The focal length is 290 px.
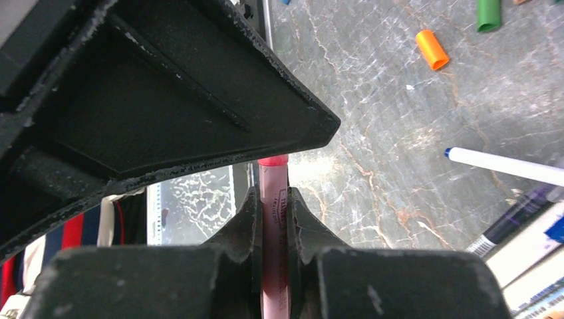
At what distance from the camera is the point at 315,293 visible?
0.033 m

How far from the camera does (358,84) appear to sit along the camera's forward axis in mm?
274

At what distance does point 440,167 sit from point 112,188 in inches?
8.40

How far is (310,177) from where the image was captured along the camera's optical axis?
1.037 ft

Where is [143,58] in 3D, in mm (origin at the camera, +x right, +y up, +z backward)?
(-37, 27, -76)

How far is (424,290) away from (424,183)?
212 mm

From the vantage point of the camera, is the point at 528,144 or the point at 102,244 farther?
the point at 102,244

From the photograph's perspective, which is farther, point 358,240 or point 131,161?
point 358,240

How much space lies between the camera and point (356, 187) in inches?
10.61

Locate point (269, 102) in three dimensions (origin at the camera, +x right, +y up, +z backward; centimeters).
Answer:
(-0.4, 2.0, -10.0)

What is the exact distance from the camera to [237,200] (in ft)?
1.393

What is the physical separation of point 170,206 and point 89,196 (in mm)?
609

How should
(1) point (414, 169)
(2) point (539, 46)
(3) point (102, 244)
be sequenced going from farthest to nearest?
(3) point (102, 244) → (1) point (414, 169) → (2) point (539, 46)

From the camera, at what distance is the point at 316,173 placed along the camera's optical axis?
30.9 centimetres

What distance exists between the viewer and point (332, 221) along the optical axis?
0.289 m

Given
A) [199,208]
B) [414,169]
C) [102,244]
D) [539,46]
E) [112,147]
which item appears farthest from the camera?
[102,244]

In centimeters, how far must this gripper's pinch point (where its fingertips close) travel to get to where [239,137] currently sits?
5.9

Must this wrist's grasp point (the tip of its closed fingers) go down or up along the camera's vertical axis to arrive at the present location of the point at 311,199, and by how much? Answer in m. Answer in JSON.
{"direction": "down", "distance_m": 0.025}

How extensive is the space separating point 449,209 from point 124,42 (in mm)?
220

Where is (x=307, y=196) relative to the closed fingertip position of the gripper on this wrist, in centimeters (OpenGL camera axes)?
(3.1, -2.3, -16.8)

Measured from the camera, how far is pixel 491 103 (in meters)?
0.191

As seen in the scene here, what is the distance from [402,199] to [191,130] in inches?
7.77

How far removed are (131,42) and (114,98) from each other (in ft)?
0.051

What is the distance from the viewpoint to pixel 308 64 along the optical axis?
329 mm

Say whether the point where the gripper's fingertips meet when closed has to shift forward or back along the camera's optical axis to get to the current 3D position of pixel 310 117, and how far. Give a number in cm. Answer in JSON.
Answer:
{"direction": "back", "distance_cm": 4.0}

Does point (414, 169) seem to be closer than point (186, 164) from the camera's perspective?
No

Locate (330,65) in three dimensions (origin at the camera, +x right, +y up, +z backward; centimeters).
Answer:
(5.3, 10.0, -30.2)
